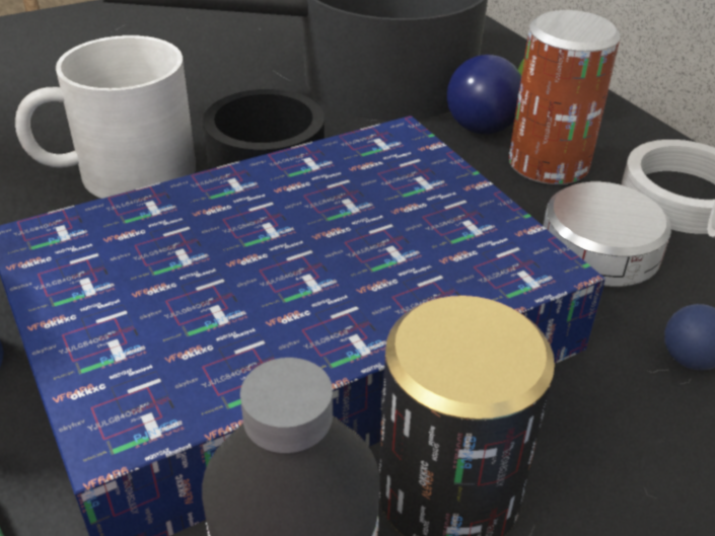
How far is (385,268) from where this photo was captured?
1.554ft

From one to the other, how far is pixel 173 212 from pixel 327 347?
0.502 ft

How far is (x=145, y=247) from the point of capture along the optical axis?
484 millimetres

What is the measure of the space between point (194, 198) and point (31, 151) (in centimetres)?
16.3

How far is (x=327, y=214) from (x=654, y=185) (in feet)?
0.863

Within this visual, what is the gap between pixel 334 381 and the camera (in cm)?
40.6

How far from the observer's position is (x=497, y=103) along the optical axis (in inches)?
26.21

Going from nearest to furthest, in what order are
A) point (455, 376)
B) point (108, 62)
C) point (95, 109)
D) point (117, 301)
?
point (455, 376), point (117, 301), point (95, 109), point (108, 62)

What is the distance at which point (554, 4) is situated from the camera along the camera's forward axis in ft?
3.370

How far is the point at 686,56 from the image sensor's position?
87.3 centimetres

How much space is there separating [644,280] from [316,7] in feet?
1.159

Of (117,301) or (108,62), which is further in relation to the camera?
(108,62)

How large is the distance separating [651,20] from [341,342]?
65.9 centimetres

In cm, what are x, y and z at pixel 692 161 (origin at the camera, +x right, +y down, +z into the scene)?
(27.3, -8.7, 66.1)

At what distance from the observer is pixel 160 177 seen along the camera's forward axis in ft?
2.027

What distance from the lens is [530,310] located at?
0.451 metres

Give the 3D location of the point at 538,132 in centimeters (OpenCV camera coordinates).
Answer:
(13.9, -10.4, 62.2)

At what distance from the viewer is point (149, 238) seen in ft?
1.612

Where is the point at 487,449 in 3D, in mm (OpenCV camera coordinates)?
(55, 77, 344)

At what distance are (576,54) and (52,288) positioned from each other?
15.04 inches

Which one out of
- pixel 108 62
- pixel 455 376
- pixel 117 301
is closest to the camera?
pixel 455 376
